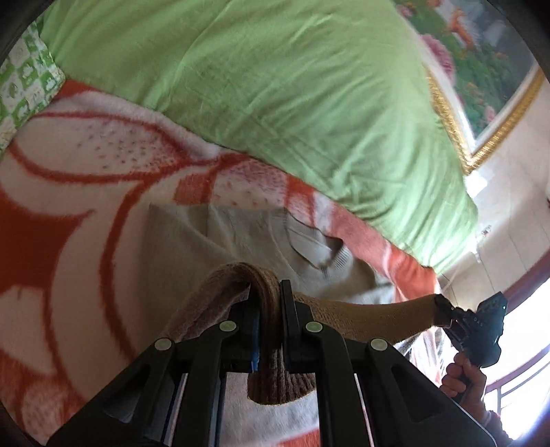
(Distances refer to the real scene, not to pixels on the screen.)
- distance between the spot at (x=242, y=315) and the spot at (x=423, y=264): 0.89 meters.
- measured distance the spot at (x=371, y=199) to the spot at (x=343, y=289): 0.20 meters.
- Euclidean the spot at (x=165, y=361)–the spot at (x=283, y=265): 0.26 meters.
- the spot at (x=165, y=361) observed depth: 0.06 meters.
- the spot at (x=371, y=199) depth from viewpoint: 0.42 meters.
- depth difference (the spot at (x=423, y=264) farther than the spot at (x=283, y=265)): 0.39 meters.
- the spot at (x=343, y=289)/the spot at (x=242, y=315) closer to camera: The spot at (x=242, y=315).
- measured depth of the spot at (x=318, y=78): 0.21 meters.
